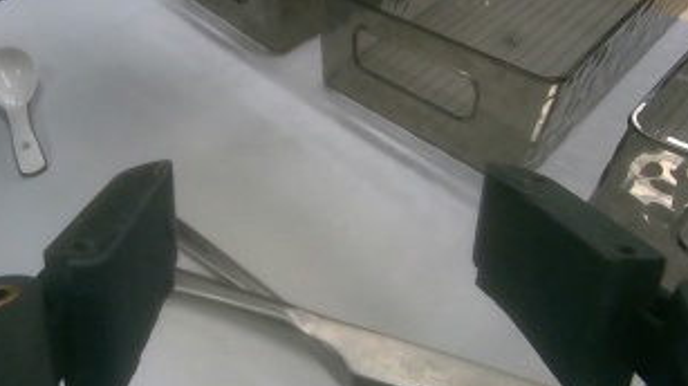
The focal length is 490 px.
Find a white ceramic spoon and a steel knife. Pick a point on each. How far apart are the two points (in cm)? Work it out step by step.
White ceramic spoon: at (12, 97), depth ≈ 36.6 cm
Steel knife: at (411, 362), depth ≈ 19.5 cm
Difference across the image ≈ 28.6 cm
Depth difference = 36.6 - 19.5 = 17.1 cm
Distance = √(difference across the image² + depth difference²) = √(28.6² + 17.1²) = 33.3 cm
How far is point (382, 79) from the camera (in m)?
0.296
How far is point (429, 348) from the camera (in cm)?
19.9
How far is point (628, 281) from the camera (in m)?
0.069
